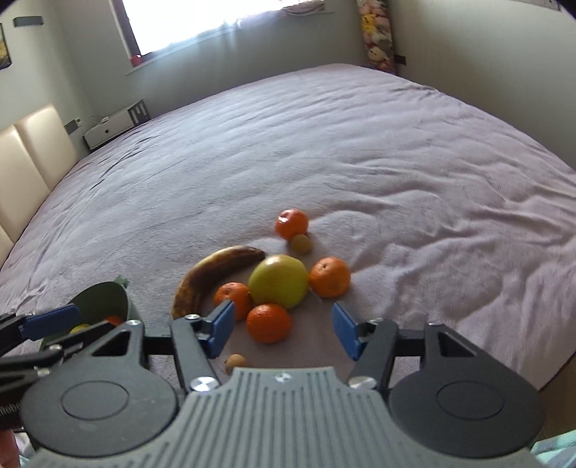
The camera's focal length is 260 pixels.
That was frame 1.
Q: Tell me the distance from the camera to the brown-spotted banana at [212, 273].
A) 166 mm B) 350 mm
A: B
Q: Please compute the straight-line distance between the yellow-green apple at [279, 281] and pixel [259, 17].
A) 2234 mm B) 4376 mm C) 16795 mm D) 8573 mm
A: A
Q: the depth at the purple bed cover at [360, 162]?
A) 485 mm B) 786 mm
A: A
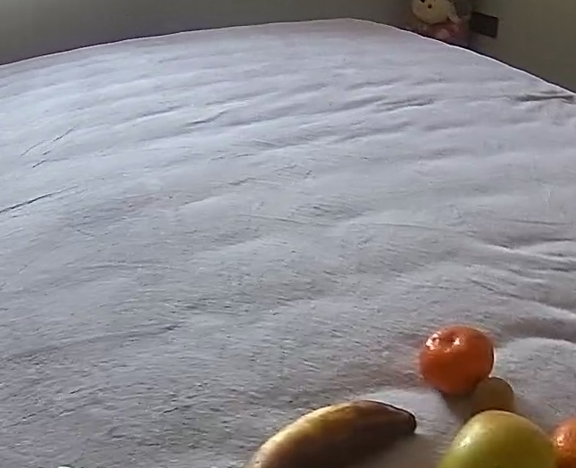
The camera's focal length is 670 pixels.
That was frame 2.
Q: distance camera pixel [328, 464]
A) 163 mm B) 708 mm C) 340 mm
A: C
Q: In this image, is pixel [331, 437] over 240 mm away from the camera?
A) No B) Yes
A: B
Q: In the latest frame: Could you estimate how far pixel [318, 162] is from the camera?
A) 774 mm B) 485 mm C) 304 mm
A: A
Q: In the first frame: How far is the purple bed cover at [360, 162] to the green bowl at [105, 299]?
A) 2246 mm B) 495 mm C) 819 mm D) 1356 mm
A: B
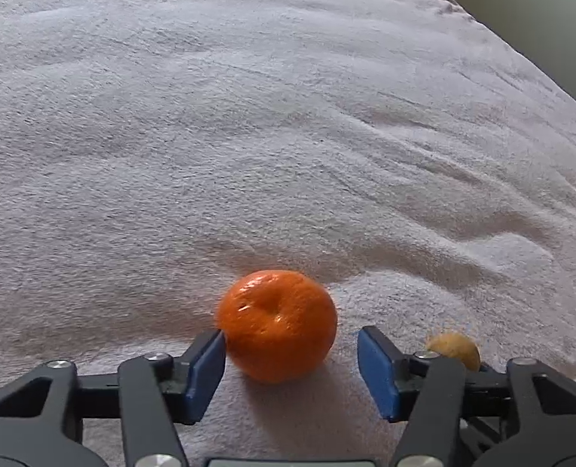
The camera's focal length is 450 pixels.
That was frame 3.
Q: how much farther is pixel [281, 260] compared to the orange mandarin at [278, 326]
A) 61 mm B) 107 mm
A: A
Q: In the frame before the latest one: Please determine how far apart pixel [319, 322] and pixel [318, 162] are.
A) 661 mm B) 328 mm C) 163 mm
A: B
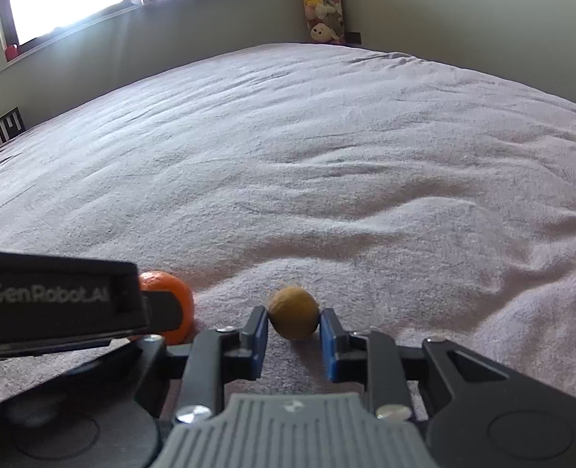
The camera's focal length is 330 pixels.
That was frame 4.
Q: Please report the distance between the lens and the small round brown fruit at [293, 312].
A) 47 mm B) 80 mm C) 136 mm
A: C
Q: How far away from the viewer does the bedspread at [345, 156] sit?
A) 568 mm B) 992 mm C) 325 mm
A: C
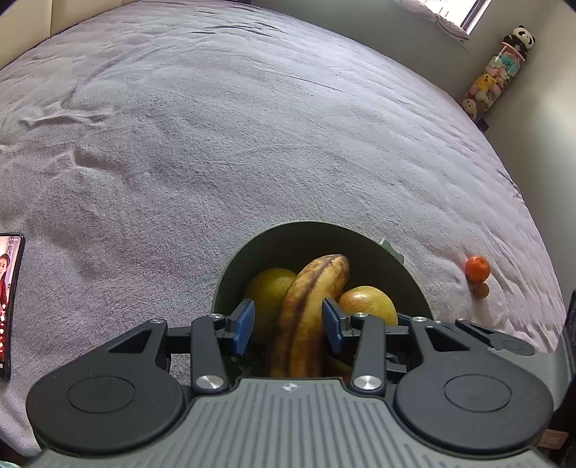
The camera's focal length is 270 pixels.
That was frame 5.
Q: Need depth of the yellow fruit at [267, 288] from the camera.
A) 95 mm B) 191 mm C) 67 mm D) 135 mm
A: B
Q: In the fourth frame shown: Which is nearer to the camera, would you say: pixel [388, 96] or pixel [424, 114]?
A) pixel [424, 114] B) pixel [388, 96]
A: A
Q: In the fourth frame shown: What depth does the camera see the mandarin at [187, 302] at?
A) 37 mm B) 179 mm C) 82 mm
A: B
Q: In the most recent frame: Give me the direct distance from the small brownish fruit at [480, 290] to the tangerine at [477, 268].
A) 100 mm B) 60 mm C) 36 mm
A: C
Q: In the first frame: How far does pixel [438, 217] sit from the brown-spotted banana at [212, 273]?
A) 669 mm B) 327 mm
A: B
